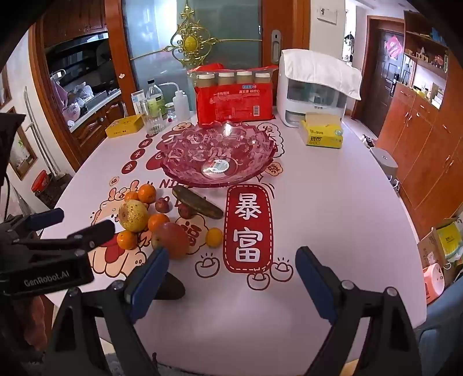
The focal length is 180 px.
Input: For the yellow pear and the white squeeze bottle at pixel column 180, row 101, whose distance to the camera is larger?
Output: white squeeze bottle
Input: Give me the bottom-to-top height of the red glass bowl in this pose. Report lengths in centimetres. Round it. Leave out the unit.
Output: 6
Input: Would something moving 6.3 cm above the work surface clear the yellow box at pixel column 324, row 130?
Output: Nope.
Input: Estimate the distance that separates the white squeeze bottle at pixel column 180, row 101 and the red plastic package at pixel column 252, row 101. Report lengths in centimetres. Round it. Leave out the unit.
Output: 28
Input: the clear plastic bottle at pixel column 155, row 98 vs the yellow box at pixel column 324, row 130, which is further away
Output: clear plastic bottle
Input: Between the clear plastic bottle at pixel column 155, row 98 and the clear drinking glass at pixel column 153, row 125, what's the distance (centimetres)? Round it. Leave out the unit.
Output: 14
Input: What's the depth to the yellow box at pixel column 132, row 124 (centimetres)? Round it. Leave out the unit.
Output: 61
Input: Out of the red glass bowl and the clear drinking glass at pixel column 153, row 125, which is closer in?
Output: red glass bowl
